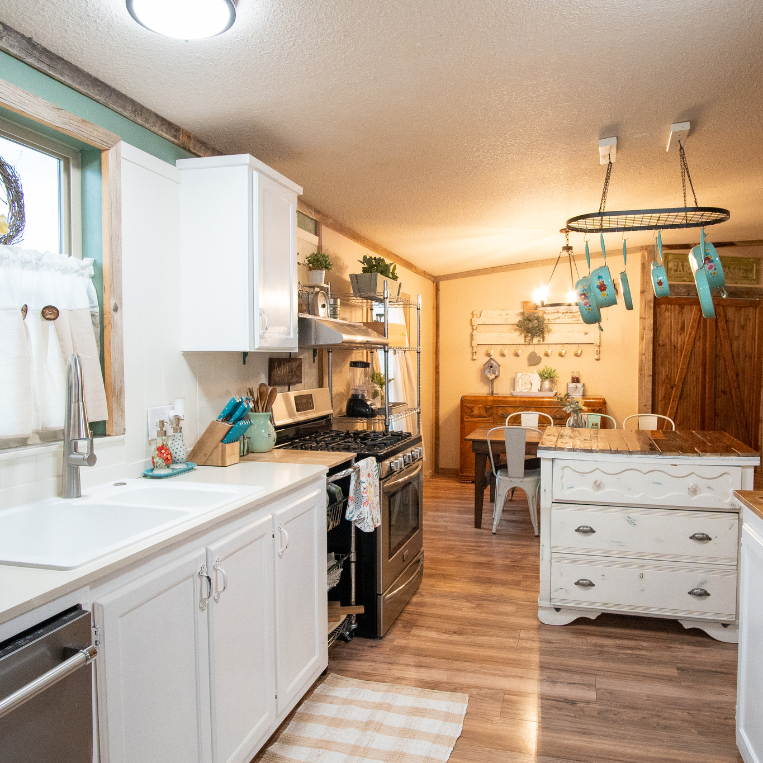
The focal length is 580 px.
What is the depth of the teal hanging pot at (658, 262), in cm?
303.1
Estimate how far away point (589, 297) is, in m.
3.22
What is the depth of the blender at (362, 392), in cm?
395.9
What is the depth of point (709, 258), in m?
2.72
